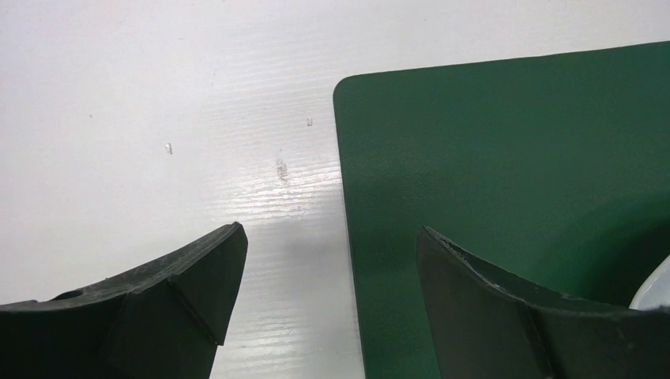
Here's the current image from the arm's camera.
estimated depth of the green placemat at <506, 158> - 0.219 m.
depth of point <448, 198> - 0.218 m.
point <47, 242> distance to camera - 0.217 m.
